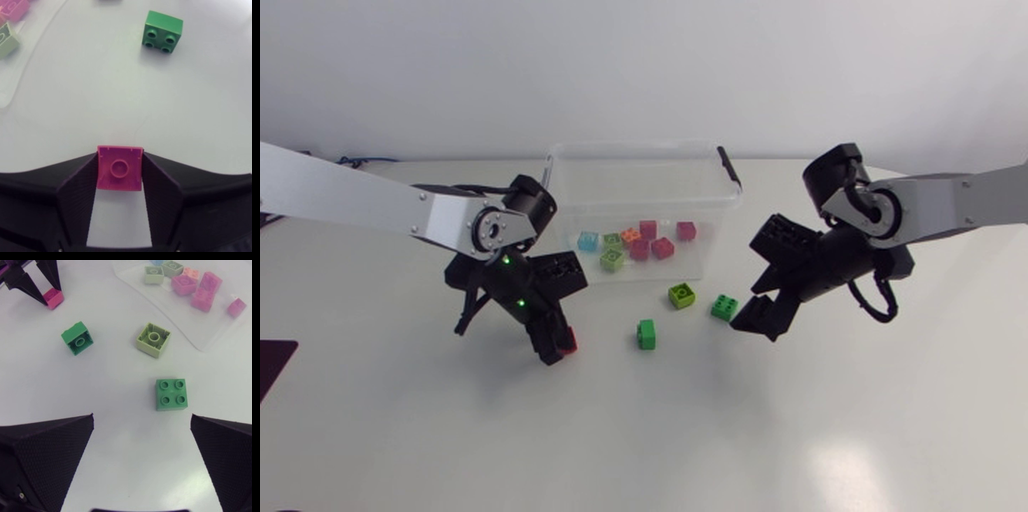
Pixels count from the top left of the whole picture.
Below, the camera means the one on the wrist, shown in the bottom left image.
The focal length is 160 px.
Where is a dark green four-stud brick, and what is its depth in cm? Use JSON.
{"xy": [172, 394], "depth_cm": 16.4}
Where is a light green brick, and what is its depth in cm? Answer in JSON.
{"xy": [153, 339], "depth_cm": 19.4}
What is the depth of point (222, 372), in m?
0.194
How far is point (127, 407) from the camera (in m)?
0.177
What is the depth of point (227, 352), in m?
0.205
